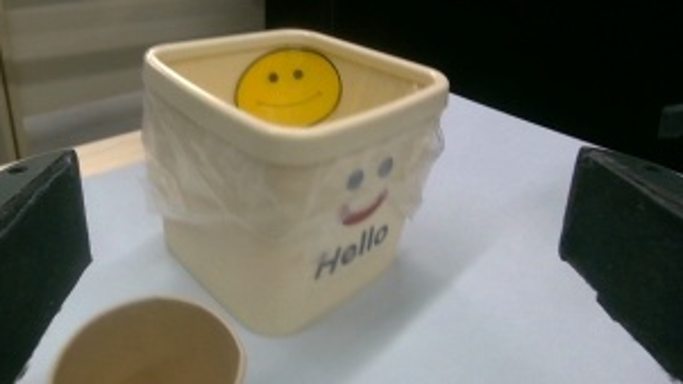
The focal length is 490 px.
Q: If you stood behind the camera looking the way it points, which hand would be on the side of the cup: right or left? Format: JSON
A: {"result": "left"}
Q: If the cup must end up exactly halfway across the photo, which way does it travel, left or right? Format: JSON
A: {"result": "right"}
